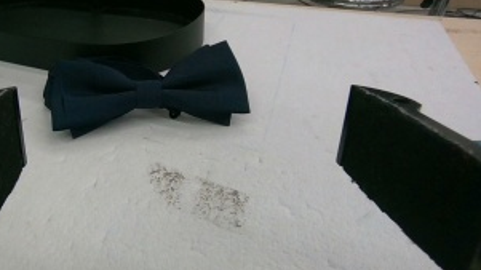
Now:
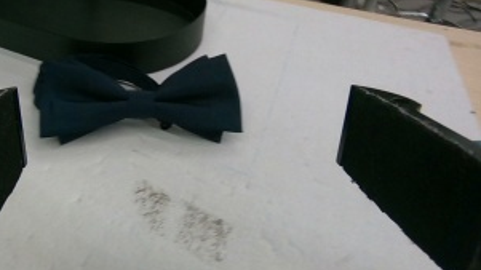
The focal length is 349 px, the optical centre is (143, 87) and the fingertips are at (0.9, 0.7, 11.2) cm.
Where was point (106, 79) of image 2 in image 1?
[112, 71]
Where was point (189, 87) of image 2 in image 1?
[194, 73]
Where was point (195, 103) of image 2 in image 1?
[202, 88]
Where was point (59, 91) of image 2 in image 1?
[69, 87]
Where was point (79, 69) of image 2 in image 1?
[85, 65]
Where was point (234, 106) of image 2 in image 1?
[239, 88]
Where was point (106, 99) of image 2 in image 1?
[114, 91]
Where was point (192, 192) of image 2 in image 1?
[206, 169]
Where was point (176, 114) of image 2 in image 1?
[184, 99]
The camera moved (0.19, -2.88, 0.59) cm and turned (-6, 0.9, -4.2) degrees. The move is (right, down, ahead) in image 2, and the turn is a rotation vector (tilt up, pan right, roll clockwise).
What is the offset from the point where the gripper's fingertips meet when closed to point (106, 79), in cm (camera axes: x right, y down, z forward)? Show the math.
Match in image 1: (112, 71)
Lens distortion: small
With the camera's turn undone = (112, 71) rotated by (6, -0.9, 4.2) degrees = (109, 32)
Disparity in y = 32 - 79 = -47 px
Pixels from centre = 32 - 87 = -55 px
Depth = (focal length × move down - pixels from centre × move ahead) / disparity = (349 × (-2.88) - (-55) × 0.59) / (-47) = (-1005.12 - (-32.45)) / (-47) = -972.67 / (-47) = 20.7 cm
Right of the camera = (x - centre x) × depth / focal length = (106 - 143) × 20.7 / 349 = -2.2 cm
Down from the camera = (y - centre y) × depth / focal length = (79 - 87) × 20.7 / 349 = -0.5 cm
From the fingertips = (right, down, depth) - fingertips = (-2.2, -0.5, 20.7) - (0.9, 0.7, 11.2) = (-3.1, -1.2, 9.5) cm
Would the fingertips close on that exact spot? no
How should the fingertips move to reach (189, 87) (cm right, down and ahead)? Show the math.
Match in image 1: (194, 73)
Lens distortion: small
With the camera's turn undone = (194, 73) rotated by (6, -0.9, 4.2) degrees = (191, 40)
Disparity in y = 40 - 87 = -47 px
Pixels from centre = 40 - 87 = -47 px
Depth = (focal length × move down - pixels from centre × move ahead) / disparity = (349 × (-2.88) - (-47) × 0.59) / (-47) = (-1005.12 - (-27.73)) / (-47) = -977.39 / (-47) = 20.8 cm
Right of the camera = (x - centre x) × depth / focal length = (189 - 143) × 20.8 / 349 = 2.7 cm
Down from the camera = (y - centre y) × depth / focal length = (87 - 87) × 20.8 / 349 = 0.0 cm
From the fingertips = (right, down, depth) - fingertips = (2.7, 0.0, 20.8) - (0.9, 0.7, 11.2) = (1.8, -0.7, 9.6) cm
Would the fingertips close on that exact spot? no
